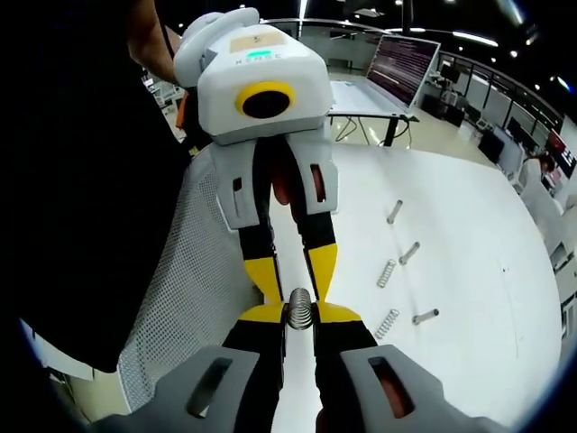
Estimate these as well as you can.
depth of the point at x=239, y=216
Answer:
The point at x=239, y=216 sits about 0.124 m away.
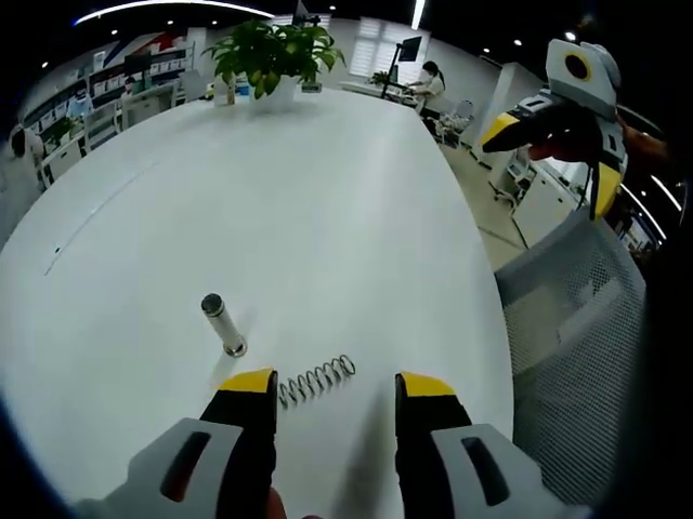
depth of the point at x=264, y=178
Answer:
The point at x=264, y=178 sits about 0.278 m away.
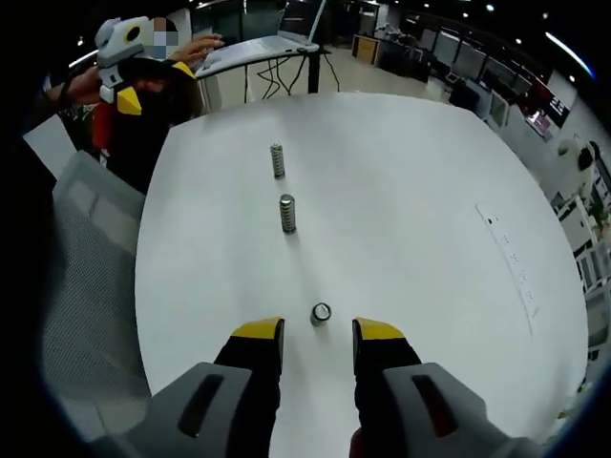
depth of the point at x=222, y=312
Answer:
The point at x=222, y=312 sits about 0.189 m away.
